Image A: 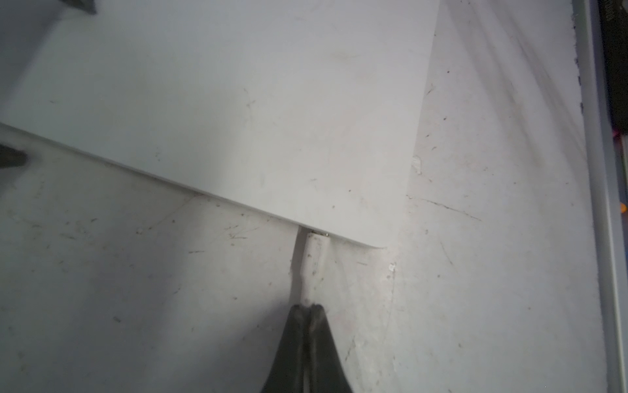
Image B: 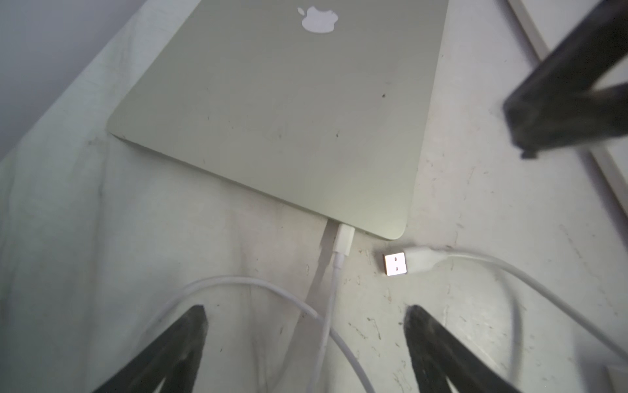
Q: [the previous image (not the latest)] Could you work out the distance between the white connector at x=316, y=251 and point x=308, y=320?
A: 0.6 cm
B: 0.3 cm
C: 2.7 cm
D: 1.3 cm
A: C
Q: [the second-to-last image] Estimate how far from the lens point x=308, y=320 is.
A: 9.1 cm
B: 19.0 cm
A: A
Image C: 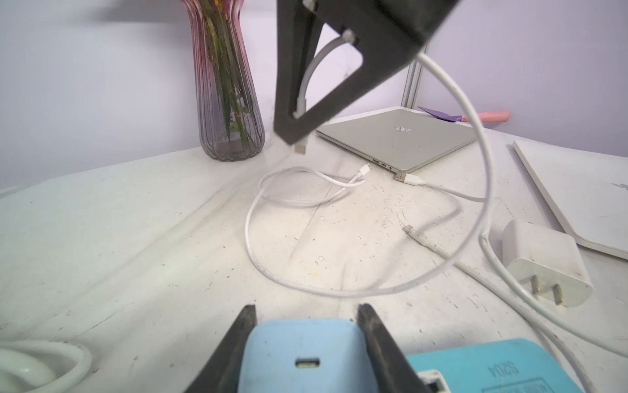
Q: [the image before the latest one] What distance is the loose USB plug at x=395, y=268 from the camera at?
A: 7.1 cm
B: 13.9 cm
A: B
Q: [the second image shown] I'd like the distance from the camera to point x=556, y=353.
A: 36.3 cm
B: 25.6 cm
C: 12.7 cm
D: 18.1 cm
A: C
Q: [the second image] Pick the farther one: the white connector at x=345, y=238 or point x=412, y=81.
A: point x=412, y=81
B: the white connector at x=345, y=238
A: A
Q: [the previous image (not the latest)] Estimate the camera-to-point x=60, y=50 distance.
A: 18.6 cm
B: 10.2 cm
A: A
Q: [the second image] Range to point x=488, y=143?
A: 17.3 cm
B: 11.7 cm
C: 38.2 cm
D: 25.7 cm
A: A
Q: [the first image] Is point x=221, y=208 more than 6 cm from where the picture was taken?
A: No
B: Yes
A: B
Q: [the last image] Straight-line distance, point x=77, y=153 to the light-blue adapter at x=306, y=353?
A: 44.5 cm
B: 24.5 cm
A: A
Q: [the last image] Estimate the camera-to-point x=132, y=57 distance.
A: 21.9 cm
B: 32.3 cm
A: B
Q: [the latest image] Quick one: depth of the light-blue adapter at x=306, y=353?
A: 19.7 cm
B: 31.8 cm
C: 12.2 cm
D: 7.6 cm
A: D
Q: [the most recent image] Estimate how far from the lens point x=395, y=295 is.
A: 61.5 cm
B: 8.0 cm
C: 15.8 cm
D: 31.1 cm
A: C
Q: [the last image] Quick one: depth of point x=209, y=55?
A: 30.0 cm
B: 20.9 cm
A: A
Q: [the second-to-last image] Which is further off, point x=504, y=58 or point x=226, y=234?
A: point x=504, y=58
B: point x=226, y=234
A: A
